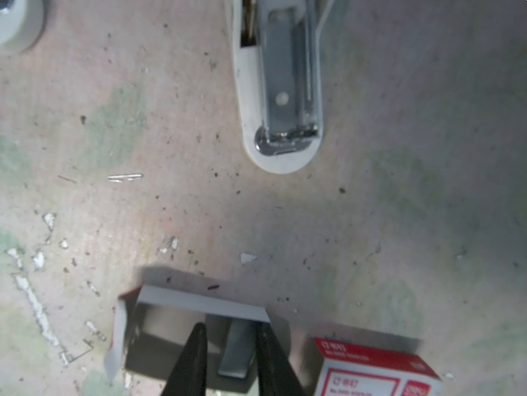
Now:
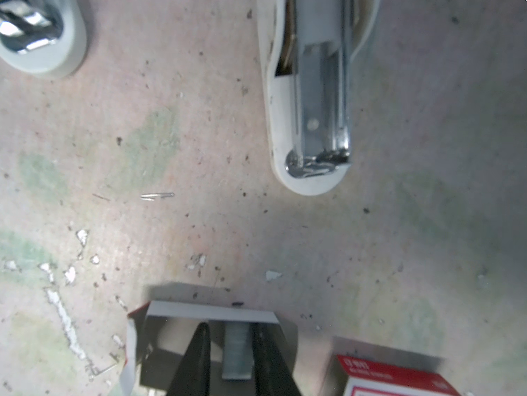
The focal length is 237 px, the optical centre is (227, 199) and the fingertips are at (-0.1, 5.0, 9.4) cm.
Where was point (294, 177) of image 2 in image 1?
[265, 154]
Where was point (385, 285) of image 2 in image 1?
[362, 266]
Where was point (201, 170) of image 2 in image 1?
[170, 149]
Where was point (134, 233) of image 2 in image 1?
[103, 216]
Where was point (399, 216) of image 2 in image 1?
[376, 196]
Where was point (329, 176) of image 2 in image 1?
[301, 153]
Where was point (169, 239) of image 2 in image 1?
[140, 222]
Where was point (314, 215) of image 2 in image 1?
[288, 195]
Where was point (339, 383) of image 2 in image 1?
[315, 365]
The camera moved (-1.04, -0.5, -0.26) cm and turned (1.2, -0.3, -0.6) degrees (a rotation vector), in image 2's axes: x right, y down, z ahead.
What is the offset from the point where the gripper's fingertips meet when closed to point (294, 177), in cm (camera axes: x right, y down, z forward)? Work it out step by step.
Same point in image 1: (265, 154)
Lens distortion: small
Without the rotation = (265, 154) rotated by (-1.2, 0.3, 0.6) degrees = (267, 159)
Parallax in x = 267 − 294 = -27 px
Pixels from centre = 267 − 227 = 40 px
Depth = (focal length × move right − pixels from centre × move ahead) ÷ parallax = (237 × (-1.04) − 40 × (-0.26)) ÷ (-27) = (-246.48 − (-10.4)) ÷ (-27) = -236.08 ÷ (-27) = 8.7 cm
Right of the camera = (x − centre x) × depth ÷ focal length = (294 − 227) × 8.7 ÷ 237 = 2.5 cm
Down from the camera = (y − centre y) × depth ÷ focal length = (177 − 199) × 8.7 ÷ 237 = -0.8 cm
From the fingertips = (right, down, depth) − fingertips = (2.5, -0.8, 8.7) − (-0.1, 5.0, 9.4) = (2.6, -5.8, -0.7) cm
Between the fingers? no
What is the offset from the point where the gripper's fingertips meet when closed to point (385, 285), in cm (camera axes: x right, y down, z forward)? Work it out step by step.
Same point in image 1: (362, 266)
Lens distortion: small
Without the rotation = (362, 266) rotated by (-1.2, 0.3, 0.6) degrees = (364, 273)
Parallax in x = 364 − 385 = -21 px
Pixels from centre = 364 − 227 = 137 px
Depth = (focal length × move right − pixels from centre × move ahead) ÷ parallax = (237 × (-1.04) − 137 × (-0.26)) ÷ (-21) = (-246.48 − (-35.62)) ÷ (-21) = -210.86 ÷ (-21) = 10.0 cm
Right of the camera ≈ 6.7 cm
Down from the camera ≈ 3.4 cm
From the fingertips = (right, down, depth) − fingertips = (6.7, 3.4, 10.0) − (-0.1, 5.0, 9.4) = (6.8, -1.6, 0.6) cm
Between the fingers? no
